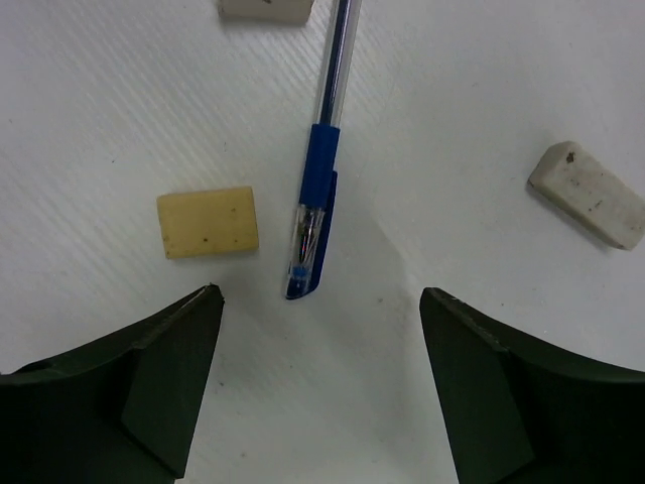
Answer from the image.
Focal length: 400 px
Not the pixel distance, the real one: how far is the surface at (615, 156) from the surface at (343, 192)?
(1) 11.9 centimetres
(2) 19.8 centimetres
(3) 32.9 centimetres
1
In this picture, how far from the camera is the surface at (540, 297)?
(1) 31.3 centimetres
(2) 17.6 centimetres
2
Estimate the real-world distance between the surface at (400, 429) and the surface at (300, 135).
(1) 56.8 centimetres
(2) 13.5 centimetres
(3) 116.5 centimetres
(4) 27.7 centimetres
2
Of the surface at (42, 189) and the surface at (531, 135), which has the smaller depth?
(1) the surface at (531, 135)
(2) the surface at (42, 189)
2
Which one's nearer, the surface at (400, 429) or the surface at (343, 192)?
(1) the surface at (343, 192)
(2) the surface at (400, 429)
1
